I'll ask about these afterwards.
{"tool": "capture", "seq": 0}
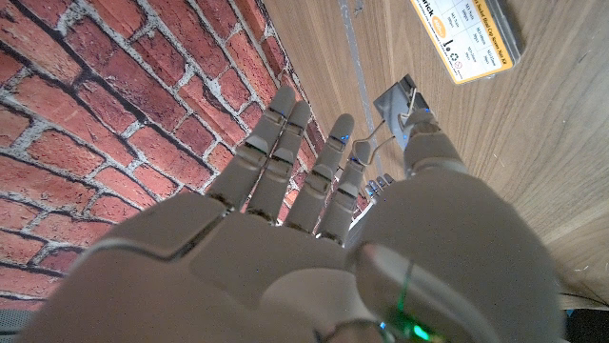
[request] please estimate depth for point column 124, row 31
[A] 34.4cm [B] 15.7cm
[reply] A
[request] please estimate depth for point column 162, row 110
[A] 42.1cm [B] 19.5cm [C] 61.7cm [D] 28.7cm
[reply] A
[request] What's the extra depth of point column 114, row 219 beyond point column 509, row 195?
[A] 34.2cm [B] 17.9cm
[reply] B
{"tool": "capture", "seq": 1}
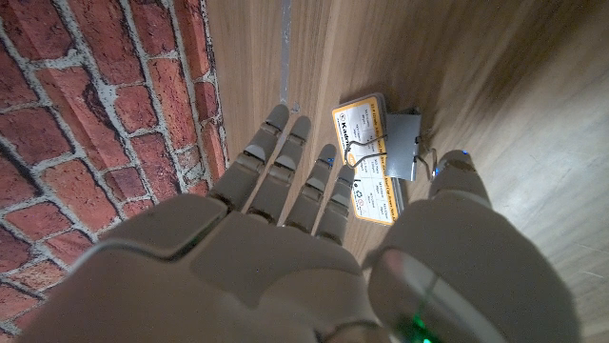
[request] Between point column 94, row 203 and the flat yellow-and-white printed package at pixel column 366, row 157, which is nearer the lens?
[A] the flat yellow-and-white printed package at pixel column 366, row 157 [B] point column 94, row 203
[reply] A
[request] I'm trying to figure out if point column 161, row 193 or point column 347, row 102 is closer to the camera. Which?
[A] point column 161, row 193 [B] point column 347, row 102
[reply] B
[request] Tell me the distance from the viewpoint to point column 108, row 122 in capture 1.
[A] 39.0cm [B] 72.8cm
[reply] A
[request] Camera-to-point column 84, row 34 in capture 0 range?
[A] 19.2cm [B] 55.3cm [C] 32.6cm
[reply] C
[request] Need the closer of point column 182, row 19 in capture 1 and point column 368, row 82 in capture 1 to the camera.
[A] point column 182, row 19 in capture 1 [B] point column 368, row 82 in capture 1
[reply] B
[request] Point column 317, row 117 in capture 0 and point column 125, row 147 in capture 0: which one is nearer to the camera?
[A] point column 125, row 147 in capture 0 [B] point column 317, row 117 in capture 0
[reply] A
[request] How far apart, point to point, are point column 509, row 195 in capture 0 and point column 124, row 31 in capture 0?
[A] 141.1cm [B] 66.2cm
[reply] B
